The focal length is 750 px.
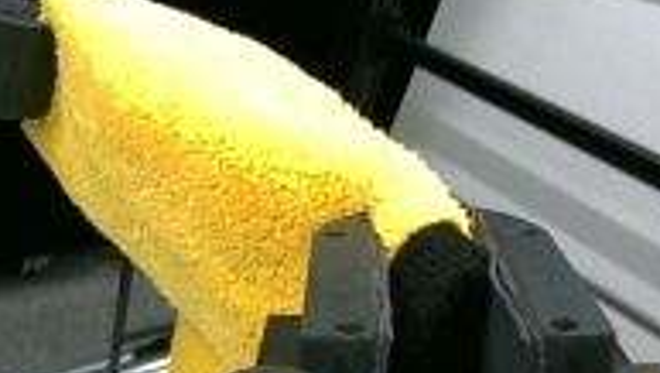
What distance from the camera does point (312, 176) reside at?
112mm

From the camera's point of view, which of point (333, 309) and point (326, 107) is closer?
point (333, 309)

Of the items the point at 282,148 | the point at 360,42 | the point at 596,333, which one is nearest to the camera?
the point at 596,333

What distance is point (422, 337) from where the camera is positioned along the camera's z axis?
9.2 cm

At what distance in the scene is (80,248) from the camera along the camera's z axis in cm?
169.2

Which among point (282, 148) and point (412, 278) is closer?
point (412, 278)

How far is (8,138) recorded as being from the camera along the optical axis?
1.450 meters

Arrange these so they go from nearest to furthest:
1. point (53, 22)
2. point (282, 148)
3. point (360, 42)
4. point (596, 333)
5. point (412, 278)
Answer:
point (596, 333) → point (412, 278) → point (282, 148) → point (53, 22) → point (360, 42)

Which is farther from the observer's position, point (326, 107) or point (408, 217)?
point (326, 107)

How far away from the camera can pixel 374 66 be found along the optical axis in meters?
1.447

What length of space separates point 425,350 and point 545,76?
144.0cm

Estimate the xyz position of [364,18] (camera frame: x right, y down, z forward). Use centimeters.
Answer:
(6.6, -31.1, 140.2)

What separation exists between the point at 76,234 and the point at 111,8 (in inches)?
62.41

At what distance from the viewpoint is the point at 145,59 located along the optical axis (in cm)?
15.3

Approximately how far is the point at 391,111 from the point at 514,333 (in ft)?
4.858

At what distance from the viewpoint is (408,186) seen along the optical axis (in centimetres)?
11.2

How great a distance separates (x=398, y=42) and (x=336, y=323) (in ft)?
4.409

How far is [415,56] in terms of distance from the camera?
1356mm

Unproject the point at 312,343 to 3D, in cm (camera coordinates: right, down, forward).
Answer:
(-0.2, 1.5, 7.2)

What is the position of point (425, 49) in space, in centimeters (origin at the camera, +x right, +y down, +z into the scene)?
(17.2, -24.2, 133.3)

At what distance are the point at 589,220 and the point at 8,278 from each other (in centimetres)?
127.6

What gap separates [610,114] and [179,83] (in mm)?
1335

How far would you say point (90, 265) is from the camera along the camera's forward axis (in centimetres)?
182.6
